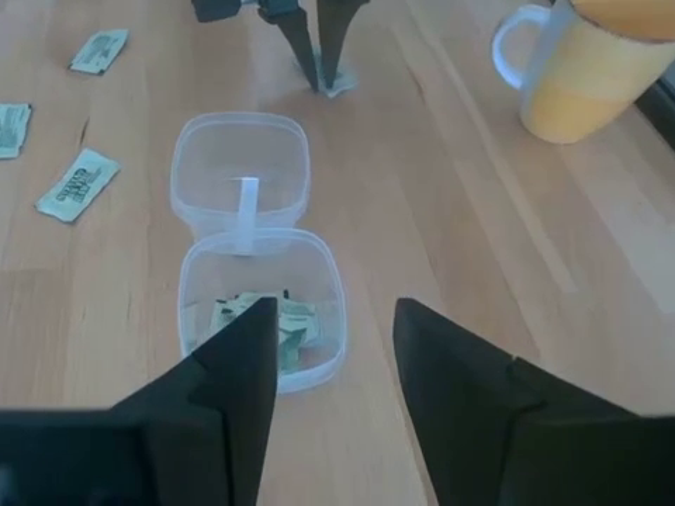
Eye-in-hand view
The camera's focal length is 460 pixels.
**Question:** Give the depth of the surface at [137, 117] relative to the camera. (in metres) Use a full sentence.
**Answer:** From the lens, the surface at [137, 117] is about 0.368 metres away.

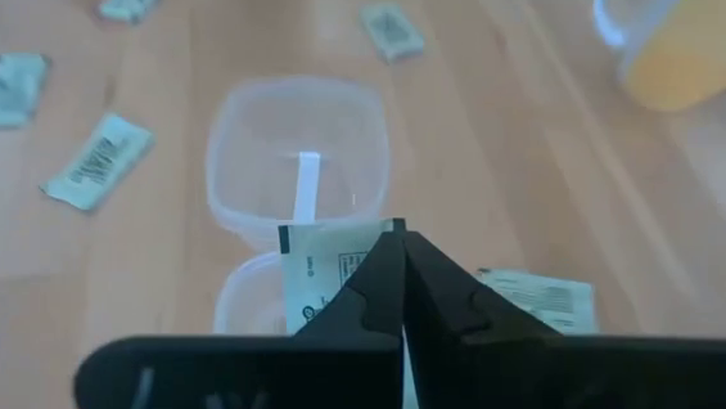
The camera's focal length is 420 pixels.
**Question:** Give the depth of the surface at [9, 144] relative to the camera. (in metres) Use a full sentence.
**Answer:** From the lens, the surface at [9, 144] is about 0.251 metres away.

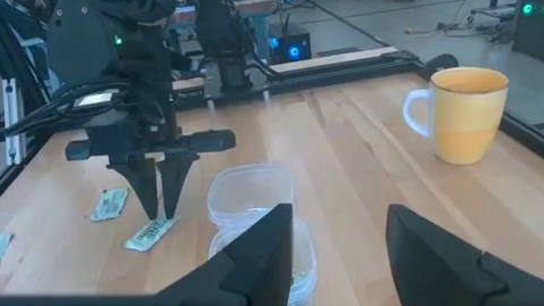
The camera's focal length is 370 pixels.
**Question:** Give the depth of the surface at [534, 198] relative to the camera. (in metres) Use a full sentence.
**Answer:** From the lens, the surface at [534, 198] is about 0.378 metres away.

